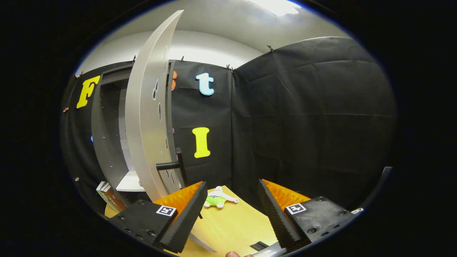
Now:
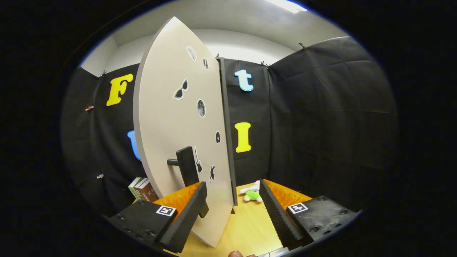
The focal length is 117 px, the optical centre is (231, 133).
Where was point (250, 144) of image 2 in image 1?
[209, 149]
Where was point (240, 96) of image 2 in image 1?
[199, 100]
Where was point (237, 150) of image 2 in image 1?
[196, 155]
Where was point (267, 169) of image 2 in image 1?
[230, 174]
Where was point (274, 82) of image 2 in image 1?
[236, 86]
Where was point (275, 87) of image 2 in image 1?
[238, 91]
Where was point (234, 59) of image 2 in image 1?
[198, 61]
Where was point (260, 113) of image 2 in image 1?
[220, 118]
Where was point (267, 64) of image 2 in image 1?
[232, 68]
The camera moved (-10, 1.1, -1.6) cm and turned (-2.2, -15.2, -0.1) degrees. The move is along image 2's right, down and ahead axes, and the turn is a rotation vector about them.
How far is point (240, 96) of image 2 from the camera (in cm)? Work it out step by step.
In image 1: (199, 100)
Lens distortion: too large to triangulate
Estimated depth: about 106.4 cm
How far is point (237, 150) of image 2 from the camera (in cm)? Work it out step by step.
In image 1: (196, 155)
Lens distortion: too large to triangulate
Estimated depth: about 114.8 cm
